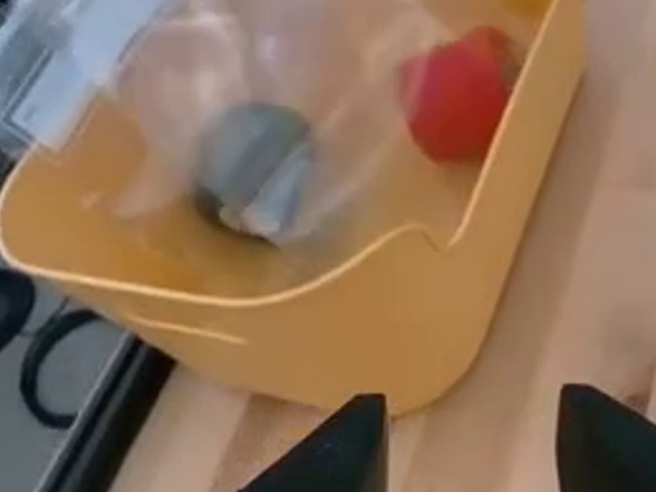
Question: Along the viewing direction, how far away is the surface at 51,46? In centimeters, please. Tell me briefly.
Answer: It's roughly 37 cm from the lens.

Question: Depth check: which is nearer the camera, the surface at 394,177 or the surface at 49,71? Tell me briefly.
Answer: Closer: the surface at 49,71

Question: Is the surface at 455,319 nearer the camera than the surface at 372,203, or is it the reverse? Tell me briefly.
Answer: The surface at 455,319 is closer.

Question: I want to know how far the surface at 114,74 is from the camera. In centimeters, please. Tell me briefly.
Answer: I'd estimate 38 cm.

